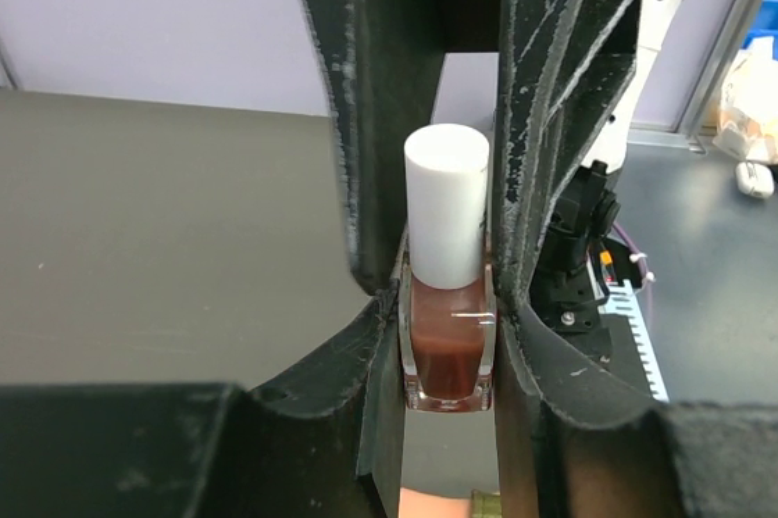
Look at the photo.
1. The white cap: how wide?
~1.4 centimeters
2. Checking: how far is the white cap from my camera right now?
~9.6 centimeters
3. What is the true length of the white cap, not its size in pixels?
~3.3 centimeters
